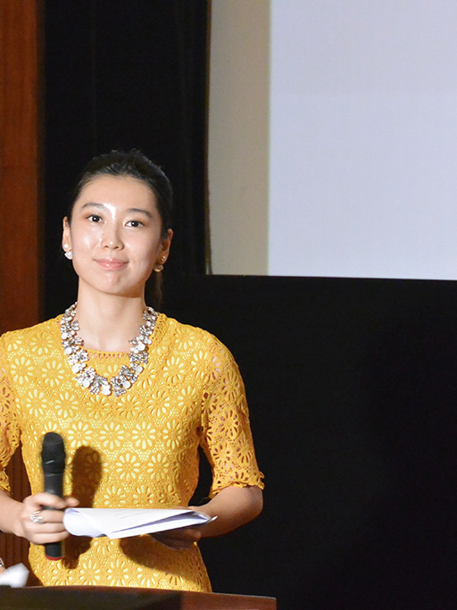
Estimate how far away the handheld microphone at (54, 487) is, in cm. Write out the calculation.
Edges: (53, 432), (53, 560)
Physical span across the view ≈ 19.7 cm
Span in the image = 560 − 432 = 128 px
Focal length ≈ 7580 px
Distance = focal length × physical span ÷ span in the image = 7580 × 19.7 ÷ 128 = 1166.6 cm
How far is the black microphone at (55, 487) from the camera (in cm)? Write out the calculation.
Edges: (53, 432), (53, 559)
Physical span across the view ≈ 19.7 cm
Span in the image = 559 − 432 = 127 px
Distance = focal length × physical span ÷ span in the image = 7580 × 19.7 ÷ 127 = 1175.8 cm
